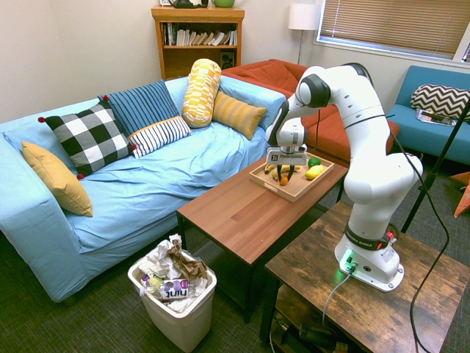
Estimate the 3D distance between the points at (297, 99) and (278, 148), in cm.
36.4
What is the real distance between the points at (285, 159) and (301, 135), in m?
0.199
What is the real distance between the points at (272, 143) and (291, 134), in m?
0.088
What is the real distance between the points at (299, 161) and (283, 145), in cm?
19.1
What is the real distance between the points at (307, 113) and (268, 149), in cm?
35.8
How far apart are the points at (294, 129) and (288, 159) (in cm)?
21.1
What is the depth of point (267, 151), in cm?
142.5
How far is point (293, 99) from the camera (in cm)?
110.5
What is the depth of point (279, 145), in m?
1.275
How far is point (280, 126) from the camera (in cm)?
118.5
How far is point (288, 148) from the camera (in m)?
1.375
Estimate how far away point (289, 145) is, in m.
1.277
